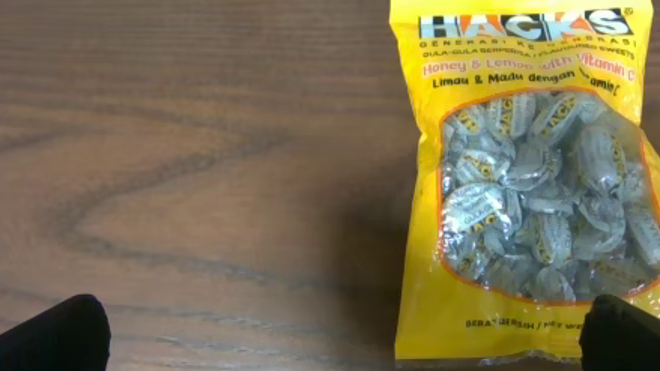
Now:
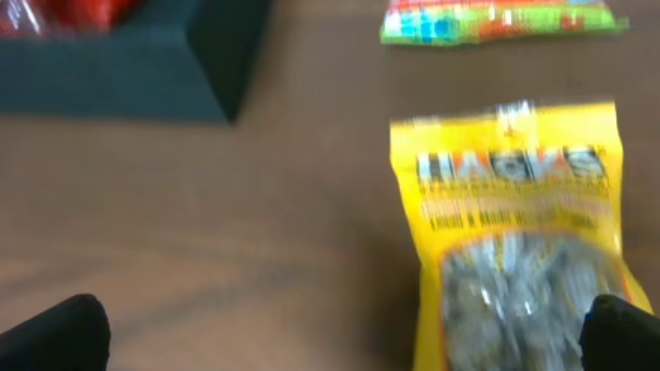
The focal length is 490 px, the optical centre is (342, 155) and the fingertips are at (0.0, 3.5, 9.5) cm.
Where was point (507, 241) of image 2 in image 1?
[517, 104]
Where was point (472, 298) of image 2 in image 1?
[474, 163]
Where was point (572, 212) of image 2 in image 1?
[591, 74]
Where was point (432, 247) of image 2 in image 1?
[432, 110]
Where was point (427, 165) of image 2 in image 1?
[430, 23]
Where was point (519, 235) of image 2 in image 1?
[531, 97]
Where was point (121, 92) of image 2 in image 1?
out of view
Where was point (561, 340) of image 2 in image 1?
[569, 206]
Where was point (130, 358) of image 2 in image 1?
[104, 225]
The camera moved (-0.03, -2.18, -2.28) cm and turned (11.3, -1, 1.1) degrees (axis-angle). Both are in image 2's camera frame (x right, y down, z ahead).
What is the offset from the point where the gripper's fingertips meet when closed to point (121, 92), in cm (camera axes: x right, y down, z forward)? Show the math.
In image 1: out of view, so can't triangulate
Estimated depth: about 27.7 cm
Right of the camera = (x - centre x) * depth / focal length = (121 - 342) * 27.7 / 490 = -12.5 cm
Down from the camera = (y - centre y) * depth / focal length = (92 - 155) * 27.7 / 490 = -3.6 cm
From the fingertips = (right, down, depth) - fingertips = (-12.5, -3.6, 27.7) - (0.0, 3.5, 9.5) = (-12.5, -7.1, 18.2) cm
Would the fingertips close on that exact spot? no
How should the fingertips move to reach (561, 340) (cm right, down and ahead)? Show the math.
In image 1: (569, 206)
Lens distortion: small
Without the rotation = (569, 206) rotated by (-11.3, 1, -1.1) degrees = (591, 303)
Parallax in y = 303 - 340 = -37 px
Pixels from centre = 303 - 155 = 148 px
Depth = (focal length * move down - pixels from centre * move ahead) / parallax = (490 * (-2.18) - 148 * (-2.28)) / (-37) = (-1068.2 - (-337.44)) / (-37) = -730.76 / (-37) = 19.8 cm
Right of the camera = (x - centre x) * depth / focal length = (561 - 342) * 19.8 / 490 = 8.8 cm
Down from the camera = (y - centre y) * depth / focal length = (340 - 155) * 19.8 / 490 = 7.5 cm
From the fingertips = (right, down, depth) - fingertips = (8.8, 7.5, 19.8) - (0.0, 3.5, 9.5) = (8.8, 4.0, 10.3) cm
Would the fingertips close on that exact spot? no
